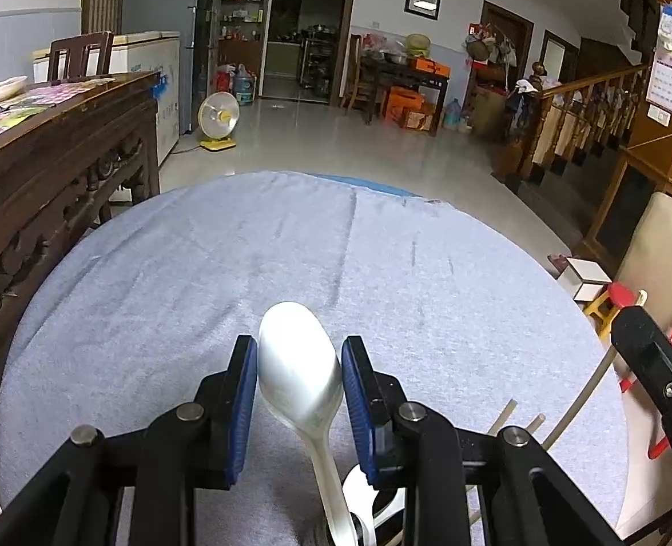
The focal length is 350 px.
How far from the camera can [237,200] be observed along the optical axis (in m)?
0.622

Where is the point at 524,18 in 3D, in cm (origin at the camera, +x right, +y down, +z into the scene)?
(287.1, -353.7, 350.4)

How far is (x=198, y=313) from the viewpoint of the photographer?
0.396 metres

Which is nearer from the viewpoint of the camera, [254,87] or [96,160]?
[96,160]

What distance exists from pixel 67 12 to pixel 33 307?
211.6cm

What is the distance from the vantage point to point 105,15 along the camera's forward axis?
1564mm

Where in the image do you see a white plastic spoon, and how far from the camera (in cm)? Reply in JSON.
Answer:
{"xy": [303, 382], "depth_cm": 11.8}

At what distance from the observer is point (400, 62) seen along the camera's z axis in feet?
11.038

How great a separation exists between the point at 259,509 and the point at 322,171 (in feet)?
7.630

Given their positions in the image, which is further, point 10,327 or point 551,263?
point 551,263

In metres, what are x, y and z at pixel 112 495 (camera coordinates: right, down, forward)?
(-0.050, 0.054, 0.058)

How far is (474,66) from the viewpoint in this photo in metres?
3.963

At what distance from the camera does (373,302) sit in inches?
18.60

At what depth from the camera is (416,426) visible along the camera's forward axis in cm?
7.8

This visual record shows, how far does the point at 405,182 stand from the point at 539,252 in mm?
1089

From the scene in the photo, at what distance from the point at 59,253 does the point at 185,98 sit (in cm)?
244.0

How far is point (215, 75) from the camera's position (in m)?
3.142

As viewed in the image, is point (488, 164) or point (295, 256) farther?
point (488, 164)
